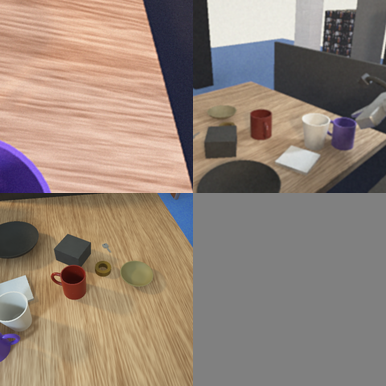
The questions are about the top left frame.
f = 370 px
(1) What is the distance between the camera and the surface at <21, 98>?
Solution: About 28.1cm
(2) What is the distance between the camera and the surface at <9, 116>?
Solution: About 26.7cm
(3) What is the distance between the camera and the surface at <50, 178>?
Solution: About 25.1cm
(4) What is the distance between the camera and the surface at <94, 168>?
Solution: About 27.1cm
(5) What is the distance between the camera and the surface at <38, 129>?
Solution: About 27.1cm
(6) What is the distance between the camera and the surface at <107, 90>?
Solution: About 32.3cm
